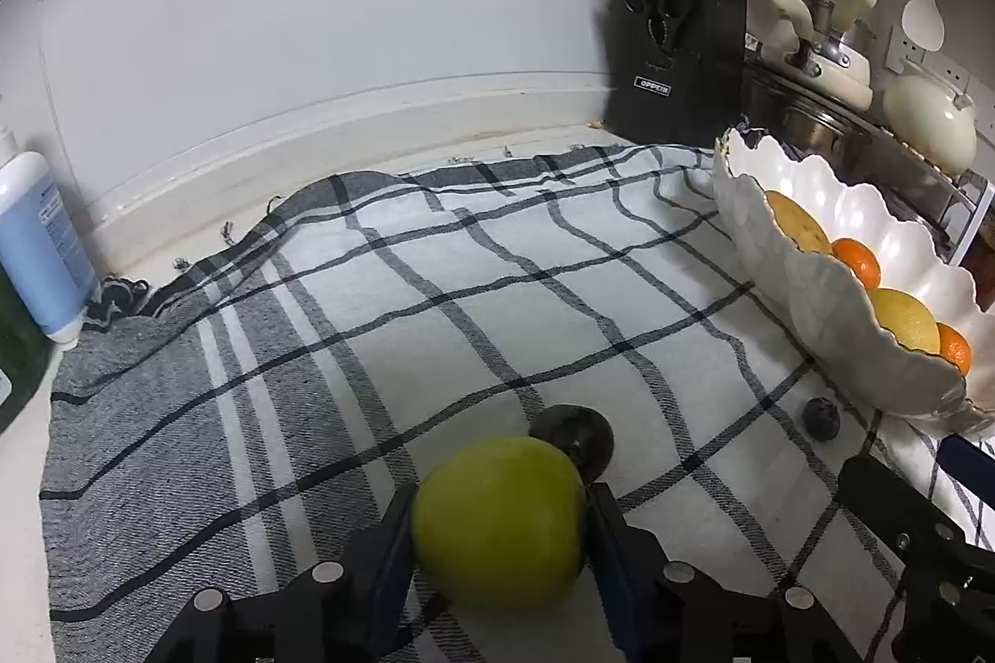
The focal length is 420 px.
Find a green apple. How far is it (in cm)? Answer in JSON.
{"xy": [500, 530], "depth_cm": 8.8}
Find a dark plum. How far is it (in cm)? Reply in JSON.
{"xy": [576, 437], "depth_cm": 13.1}
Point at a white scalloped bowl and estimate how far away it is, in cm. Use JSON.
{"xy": [821, 304], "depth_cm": 14.1}
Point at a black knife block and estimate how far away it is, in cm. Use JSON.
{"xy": [679, 55], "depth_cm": 28.7}
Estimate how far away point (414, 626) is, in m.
0.108
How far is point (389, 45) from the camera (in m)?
0.247
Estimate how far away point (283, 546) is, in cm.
11.9
